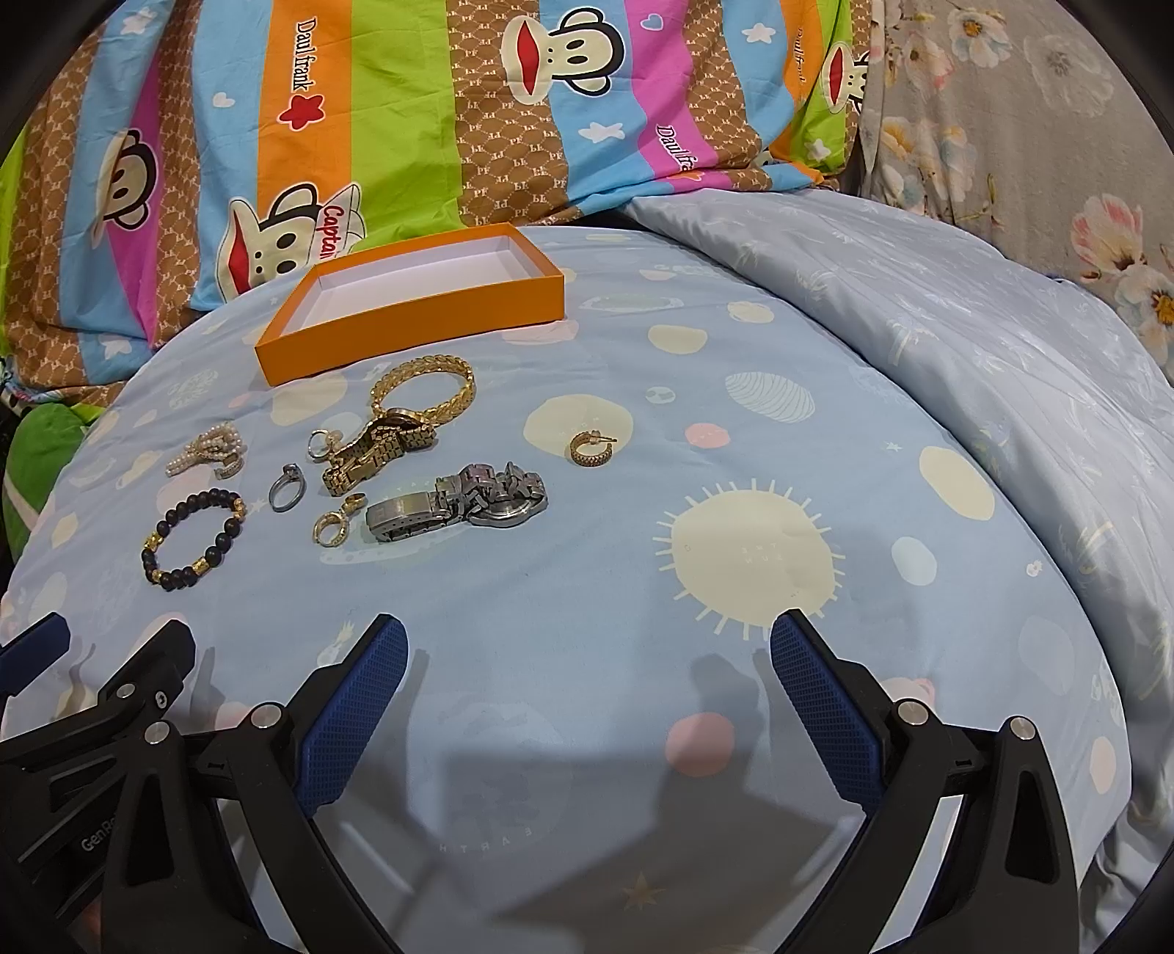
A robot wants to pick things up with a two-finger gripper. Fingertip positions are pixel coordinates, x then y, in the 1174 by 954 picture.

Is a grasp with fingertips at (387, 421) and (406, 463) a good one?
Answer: Yes

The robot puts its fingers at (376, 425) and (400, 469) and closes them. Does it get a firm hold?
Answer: Yes

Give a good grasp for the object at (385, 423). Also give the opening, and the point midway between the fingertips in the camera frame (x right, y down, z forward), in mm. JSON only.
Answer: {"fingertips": [[352, 429], [408, 476]], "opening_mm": 54, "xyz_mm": [-95, -19, 187]}

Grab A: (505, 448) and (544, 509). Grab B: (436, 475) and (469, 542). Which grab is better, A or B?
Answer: B

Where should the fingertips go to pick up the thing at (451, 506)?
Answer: [[457, 459], [462, 553]]

